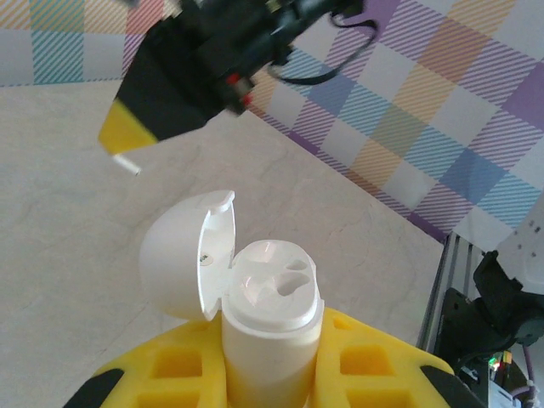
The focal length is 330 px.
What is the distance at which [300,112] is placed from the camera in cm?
82.3

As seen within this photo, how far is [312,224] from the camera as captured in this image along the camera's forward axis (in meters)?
0.55

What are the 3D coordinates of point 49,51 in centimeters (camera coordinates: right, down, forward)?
(-37.1, -26.2, 56.2)

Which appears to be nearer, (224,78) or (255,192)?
(224,78)

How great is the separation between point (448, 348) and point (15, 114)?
2.263 feet

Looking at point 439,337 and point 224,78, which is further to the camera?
point 439,337

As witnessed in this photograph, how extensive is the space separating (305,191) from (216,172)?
171 mm

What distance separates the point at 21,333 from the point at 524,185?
2.615ft

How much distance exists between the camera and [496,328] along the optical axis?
403 millimetres

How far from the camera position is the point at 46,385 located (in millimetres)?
257

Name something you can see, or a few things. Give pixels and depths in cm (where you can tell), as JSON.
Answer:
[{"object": "white charging case", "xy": [271, 333], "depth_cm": 5.9}, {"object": "thin white stem", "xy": [127, 164]}]

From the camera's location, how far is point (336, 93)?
29.96 inches

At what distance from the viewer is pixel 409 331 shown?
45.1 centimetres

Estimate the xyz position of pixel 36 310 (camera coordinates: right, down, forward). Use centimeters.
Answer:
(-20.6, 9.4, 29.4)

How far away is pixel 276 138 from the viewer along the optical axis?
74.6 cm

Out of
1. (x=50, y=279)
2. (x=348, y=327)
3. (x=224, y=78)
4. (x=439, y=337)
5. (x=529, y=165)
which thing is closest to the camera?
(x=348, y=327)

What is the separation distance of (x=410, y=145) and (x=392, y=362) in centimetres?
73.2

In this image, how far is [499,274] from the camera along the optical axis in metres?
0.40
